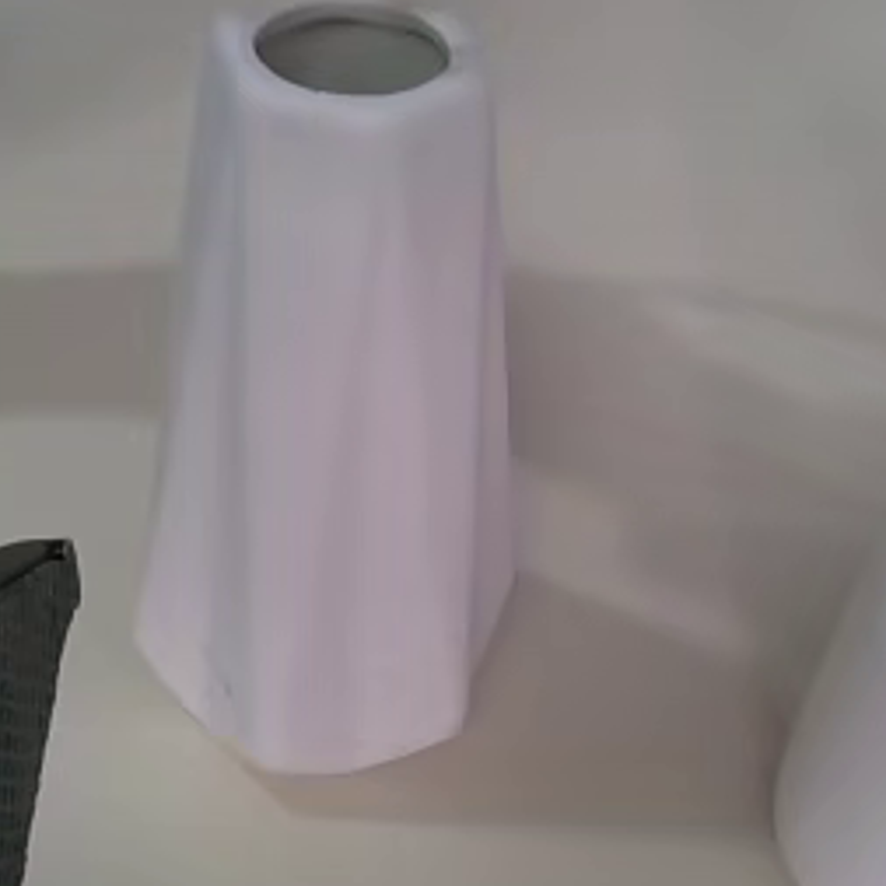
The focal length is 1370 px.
### The tall vase located at (334, 558): how wide in centimetres? Just the number.
6.1

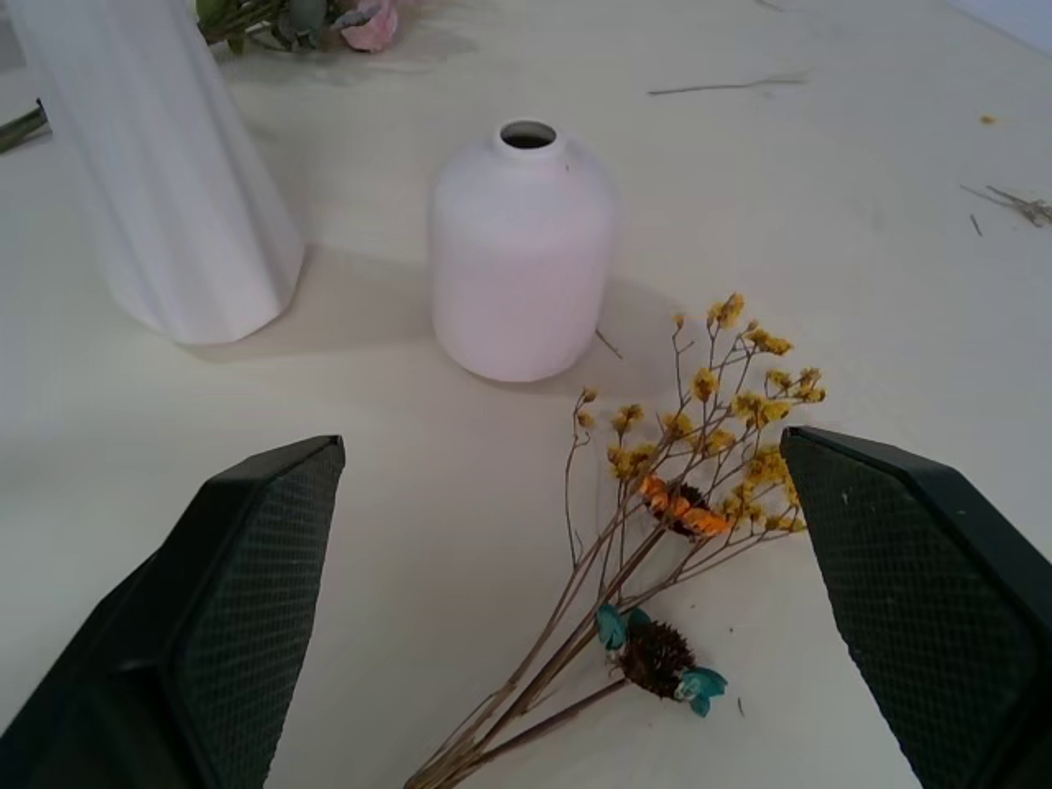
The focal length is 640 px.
### The shorter rounded white vase located at (523, 204): how wide in centimetres? Just the number.
7.3

